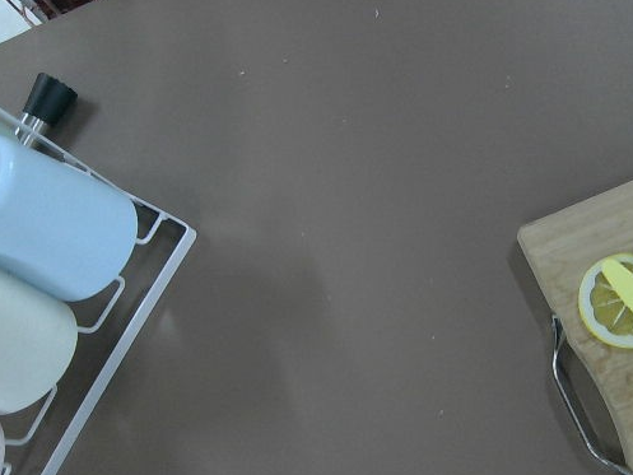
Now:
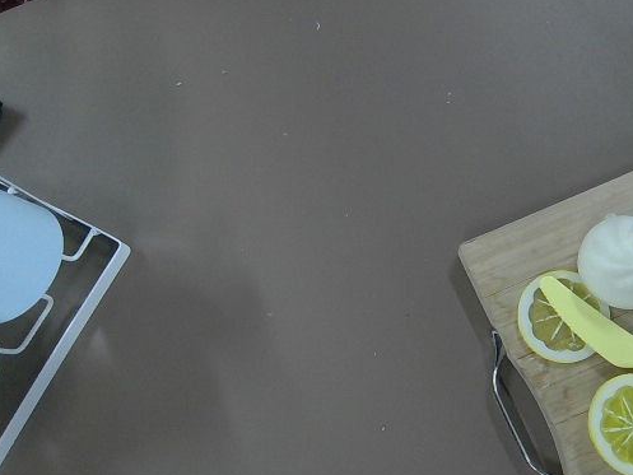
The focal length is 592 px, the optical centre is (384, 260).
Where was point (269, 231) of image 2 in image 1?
[328, 216]
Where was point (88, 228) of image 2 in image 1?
[157, 213]
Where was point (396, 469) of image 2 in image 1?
[454, 451]
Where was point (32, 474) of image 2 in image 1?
[105, 446]
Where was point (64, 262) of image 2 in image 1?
[136, 245]
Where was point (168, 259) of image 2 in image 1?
[232, 243]
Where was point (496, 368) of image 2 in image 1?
[555, 353]
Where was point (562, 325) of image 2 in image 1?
[625, 309]
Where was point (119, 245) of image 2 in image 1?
[186, 229]
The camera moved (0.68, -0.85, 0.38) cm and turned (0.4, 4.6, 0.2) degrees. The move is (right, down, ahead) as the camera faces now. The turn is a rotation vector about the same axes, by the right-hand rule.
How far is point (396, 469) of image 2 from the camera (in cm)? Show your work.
Same point in image 1: (454, 451)
Lens distortion: small
Corrected for the turn = (454, 451) rotated by (-0.4, -4.6, -0.2) degrees = (407, 454)
Shift in y = 454 − 469 = -15 px
Pixels from centre = 454 − 260 = 194 px
Depth = (focal length × move down − pixels from centre × move ahead) ÷ shift = (592 × (-0.85) − 194 × 0.38) ÷ (-15) = (-503.2 − 73.72) ÷ (-15) = -576.92 ÷ (-15) = 38.5 cm
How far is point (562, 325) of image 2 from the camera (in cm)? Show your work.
Same point in image 1: (625, 309)
Lens distortion: small
Corrected for the turn = (625, 309) rotated by (-0.4, -4.6, -0.2) degrees = (572, 311)
Shift in y = 311 − 325 = -14 px
Pixels from centre = 311 − 260 = 51 px
Depth = (focal length × move down − pixels from centre × move ahead) ÷ shift = (592 × (-0.85) − 51 × 0.38) ÷ (-14) = (-503.2 − 19.38) ÷ (-14) = -522.58 ÷ (-14) = 37.3 cm
